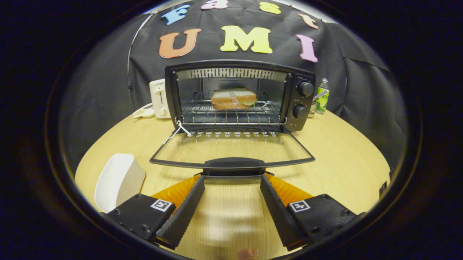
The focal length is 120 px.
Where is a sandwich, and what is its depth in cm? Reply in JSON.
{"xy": [233, 98], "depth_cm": 25.0}
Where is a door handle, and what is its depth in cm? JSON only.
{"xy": [234, 166], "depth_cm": 14.7}
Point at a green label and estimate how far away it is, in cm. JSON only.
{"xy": [323, 99], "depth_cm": 42.8}
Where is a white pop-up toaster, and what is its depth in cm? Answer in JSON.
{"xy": [159, 98], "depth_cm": 31.3}
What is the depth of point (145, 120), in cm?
38.7
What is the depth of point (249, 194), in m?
0.156
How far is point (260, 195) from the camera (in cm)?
15.3
